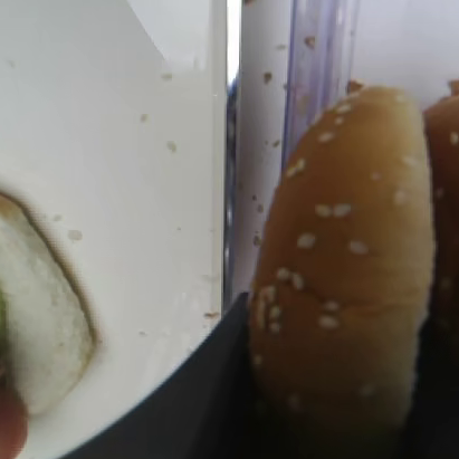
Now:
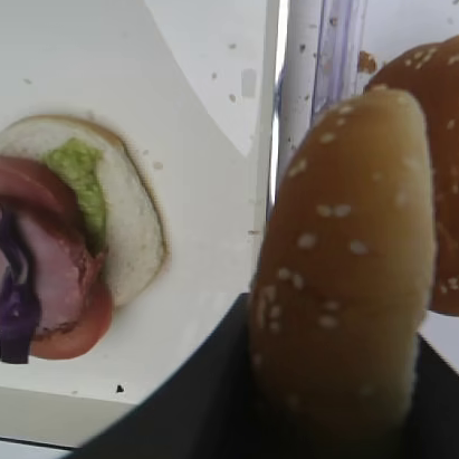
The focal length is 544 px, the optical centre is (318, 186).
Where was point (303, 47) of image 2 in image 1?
[268, 76]
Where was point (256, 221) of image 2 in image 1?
[212, 301]
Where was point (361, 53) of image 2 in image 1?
[350, 82]
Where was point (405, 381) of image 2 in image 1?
on the gripper
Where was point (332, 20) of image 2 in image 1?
[308, 40]
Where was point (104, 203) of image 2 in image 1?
[1, 294]
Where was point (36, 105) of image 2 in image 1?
out of view
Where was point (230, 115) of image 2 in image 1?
[170, 169]
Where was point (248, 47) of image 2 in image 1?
[190, 78]
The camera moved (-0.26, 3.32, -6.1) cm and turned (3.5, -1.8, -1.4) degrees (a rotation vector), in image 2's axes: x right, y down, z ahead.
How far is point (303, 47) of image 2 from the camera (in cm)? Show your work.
Same point in image 1: (268, 76)
Lens distortion: small
Corrected for the turn = (268, 76) rotated by (-3.5, 1.8, 1.4) degrees = (288, 109)
Disparity in y = 109 - 47 = 62 px
Pixels from centre = 109 - 186 = -77 px
Depth = (focal length × move down - pixels from centre × move ahead) / disparity = (544 × 3.32 - (-77) × (-6.1)) / 62 = (1806.08 - 469.7) / 62 = 1336.38 / 62 = 21.6 cm
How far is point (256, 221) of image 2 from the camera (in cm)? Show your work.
Same point in image 1: (212, 301)
Lens distortion: small
Corrected for the turn = (212, 301) rotated by (-3.5, 1.8, 1.4) degrees = (225, 333)
Disparity in y = 333 - 221 = 112 px
Pixels from centre = 333 - 186 = 147 px
Depth = (focal length × move down - pixels from centre × move ahead) / disparity = (544 × 3.32 - 147 × (-6.1)) / 112 = (1806.08 - (-896.7)) / 112 = 2702.78 / 112 = 24.1 cm
